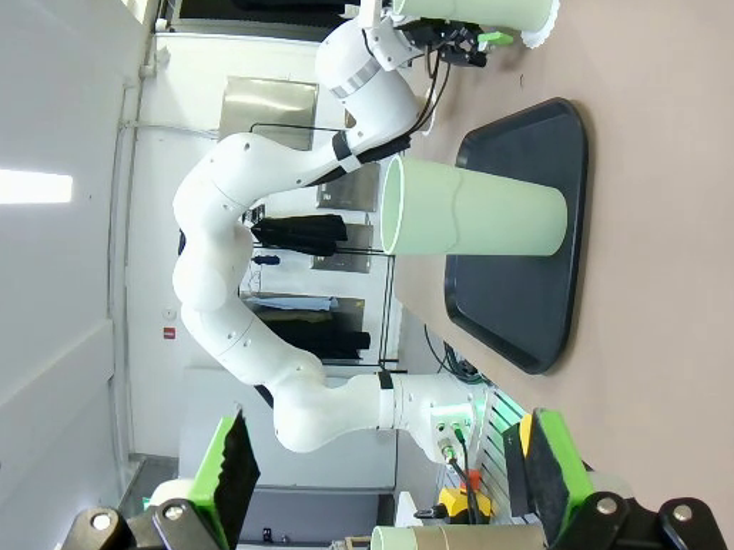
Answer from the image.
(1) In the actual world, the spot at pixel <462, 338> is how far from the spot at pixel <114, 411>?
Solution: 4.11 metres.
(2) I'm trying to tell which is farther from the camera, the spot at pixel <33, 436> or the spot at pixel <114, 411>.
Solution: The spot at pixel <114, 411>.
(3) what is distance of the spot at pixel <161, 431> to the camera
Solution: 4.21 metres.
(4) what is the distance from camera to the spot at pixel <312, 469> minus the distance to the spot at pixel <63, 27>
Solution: 2.15 metres.
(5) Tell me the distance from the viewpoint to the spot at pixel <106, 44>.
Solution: 3.17 metres.
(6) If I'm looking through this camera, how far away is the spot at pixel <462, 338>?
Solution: 0.69 metres.
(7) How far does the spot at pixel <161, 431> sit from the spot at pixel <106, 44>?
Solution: 3.21 metres.
